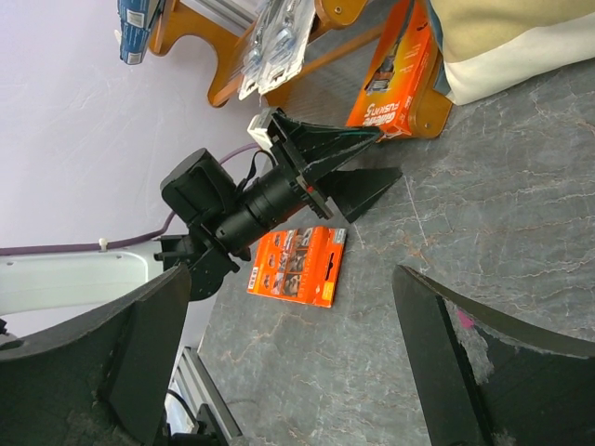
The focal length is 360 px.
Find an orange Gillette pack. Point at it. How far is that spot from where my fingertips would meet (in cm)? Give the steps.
Where the fingertips would meet: pixel (291, 274), depth ≈ 14.9 cm
Orange Gillette pack: pixel (298, 262), depth ≈ 47.5 cm
Forward = object depth − fingertip depth = 47.5 − 14.9 = 32.6 cm
Right of the fingertips ≈ 0.6 cm
Down from the fingertips ≈ 3.0 cm
Distance = √(forward² + right² + down²) = √(32.6² + 0.6² + 3.0²) = 32.7 cm
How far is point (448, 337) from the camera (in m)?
0.10
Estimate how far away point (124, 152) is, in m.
0.72
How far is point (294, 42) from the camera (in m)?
0.34
